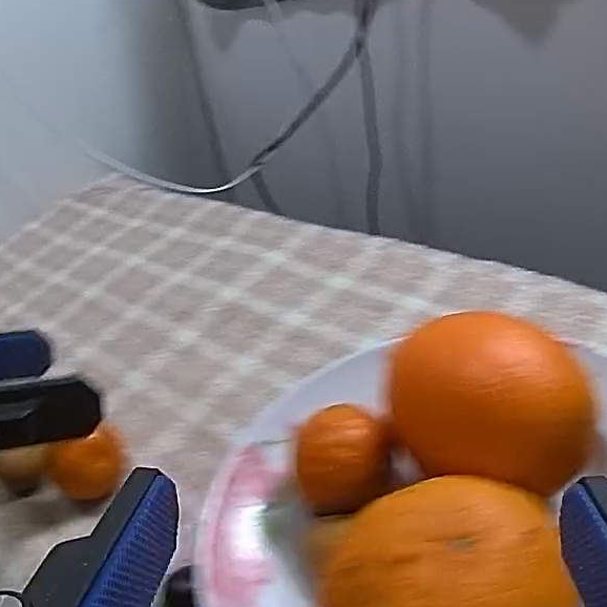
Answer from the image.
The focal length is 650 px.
What does the small orange fruit at [344, 440] measure across? Answer in cm. No need to be exact. Write numbers in words. Three centimetres
What's the length of the vector from the small orange fruit at [344, 440] to the plate at [256, 606]? Answer in cm. No need to be exact. Write numbers in words. Six centimetres
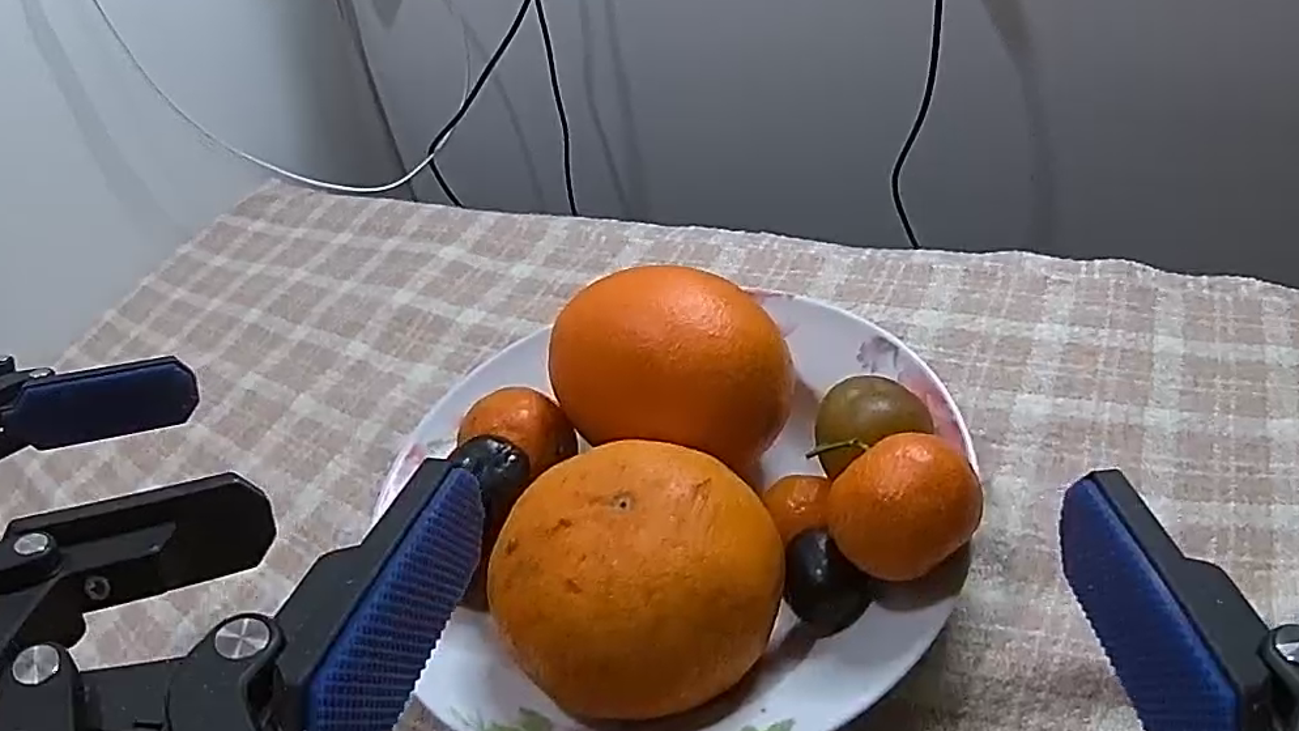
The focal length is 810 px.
What does the tiny orange fruit at [907, 501] measure across? Answer in cm. No need to be exact. Write numbers in words. Four centimetres
What's the length of the vector from the tiny orange fruit at [907, 501] to the white flowered plate at [806, 689]? Answer in cm. No need to be exact. Write numbers in words. Five centimetres
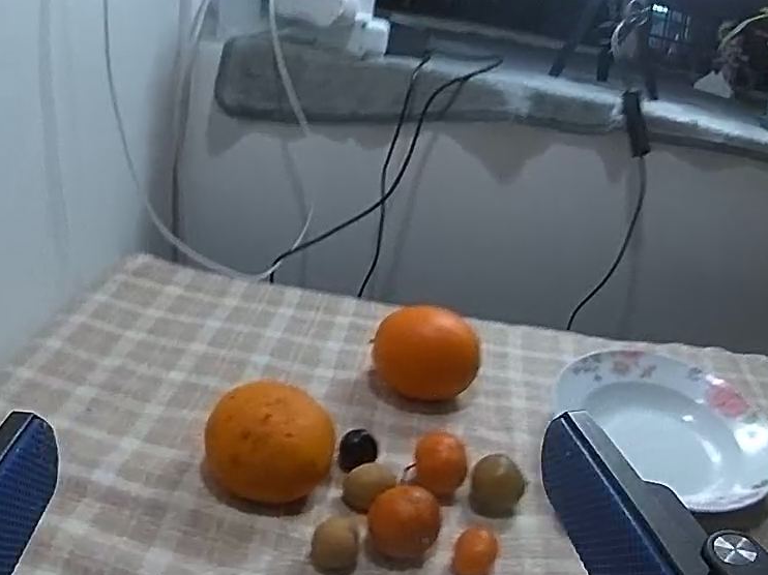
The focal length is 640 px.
What does the large orange at [269, 441] measure across? Answer in cm. No need to be exact. Write numbers in words. Seven centimetres
What's the length of the vector from the dark fruit at [355, 450] to the large orange at [269, 441]? Answer in cm. No need to be exact. Write numbers in words. Seven centimetres
